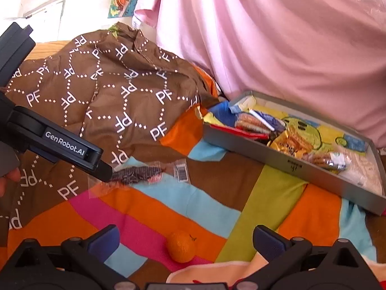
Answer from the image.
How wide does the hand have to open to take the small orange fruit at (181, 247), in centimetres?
3.0 cm.
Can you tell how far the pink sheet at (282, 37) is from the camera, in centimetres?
40.2 cm.
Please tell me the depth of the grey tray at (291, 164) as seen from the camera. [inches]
11.0 in.
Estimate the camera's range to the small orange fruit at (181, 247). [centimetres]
20.8 cm.
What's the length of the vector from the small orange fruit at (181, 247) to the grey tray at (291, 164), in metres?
0.197 m.
